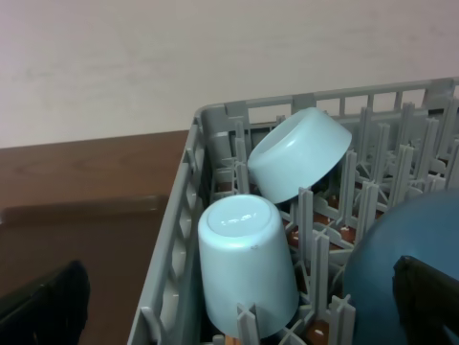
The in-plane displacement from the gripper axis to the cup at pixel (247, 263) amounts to 8mm to the right and 62mm down.
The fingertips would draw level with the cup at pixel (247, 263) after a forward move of 81mm.
